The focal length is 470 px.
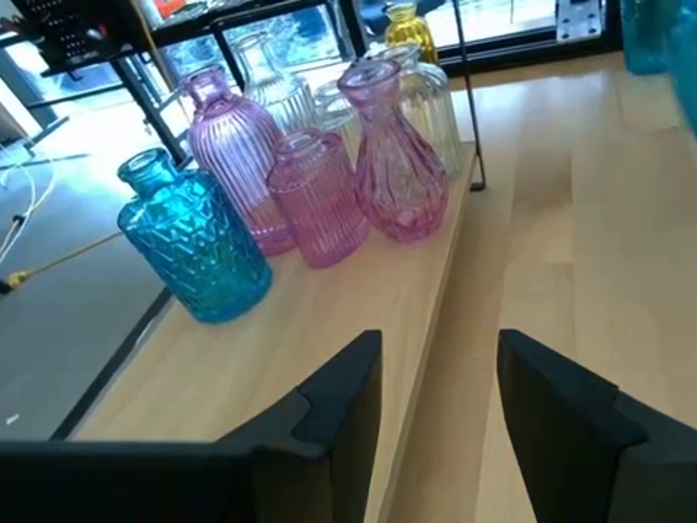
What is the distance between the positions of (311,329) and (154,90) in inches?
118.62

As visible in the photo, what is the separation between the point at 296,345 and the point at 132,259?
88.42 inches

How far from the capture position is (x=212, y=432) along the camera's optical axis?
253 millimetres

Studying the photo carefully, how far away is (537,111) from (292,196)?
317 mm

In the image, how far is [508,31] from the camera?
618 mm

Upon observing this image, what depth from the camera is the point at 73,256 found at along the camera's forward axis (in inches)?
99.11

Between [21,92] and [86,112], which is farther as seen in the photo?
[86,112]

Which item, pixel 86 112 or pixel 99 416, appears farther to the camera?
pixel 86 112

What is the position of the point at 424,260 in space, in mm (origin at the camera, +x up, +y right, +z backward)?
(0, 50, -301)

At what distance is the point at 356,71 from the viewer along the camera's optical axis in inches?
10.76

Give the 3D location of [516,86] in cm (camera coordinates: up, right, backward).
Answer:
(20.7, 19.9, -54.0)

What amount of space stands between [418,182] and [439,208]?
0.030m

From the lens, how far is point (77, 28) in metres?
2.054

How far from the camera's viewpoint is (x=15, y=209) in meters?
3.262

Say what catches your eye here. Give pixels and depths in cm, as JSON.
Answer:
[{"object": "teal vase", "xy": [195, 238], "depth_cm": 28.7}]

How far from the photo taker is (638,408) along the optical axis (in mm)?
64

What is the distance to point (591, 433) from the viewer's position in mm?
61
